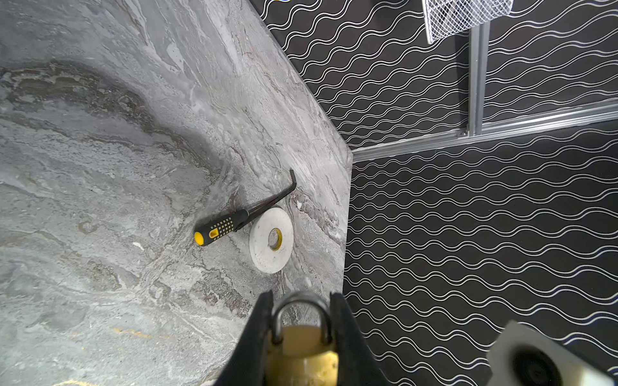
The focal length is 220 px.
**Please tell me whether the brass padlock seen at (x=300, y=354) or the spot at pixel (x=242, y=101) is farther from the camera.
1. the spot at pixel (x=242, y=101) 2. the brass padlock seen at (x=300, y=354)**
1

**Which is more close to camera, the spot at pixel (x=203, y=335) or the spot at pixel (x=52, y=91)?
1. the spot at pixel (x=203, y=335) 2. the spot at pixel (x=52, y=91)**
2

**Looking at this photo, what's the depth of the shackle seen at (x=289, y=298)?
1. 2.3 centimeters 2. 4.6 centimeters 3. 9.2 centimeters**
3

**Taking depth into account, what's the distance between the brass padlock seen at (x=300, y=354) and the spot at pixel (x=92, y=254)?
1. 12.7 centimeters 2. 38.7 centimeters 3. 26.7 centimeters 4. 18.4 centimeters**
3

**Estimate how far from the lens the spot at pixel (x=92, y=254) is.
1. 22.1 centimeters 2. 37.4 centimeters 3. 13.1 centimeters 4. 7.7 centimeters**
1

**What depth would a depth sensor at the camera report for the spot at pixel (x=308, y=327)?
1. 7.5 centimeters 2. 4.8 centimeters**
1

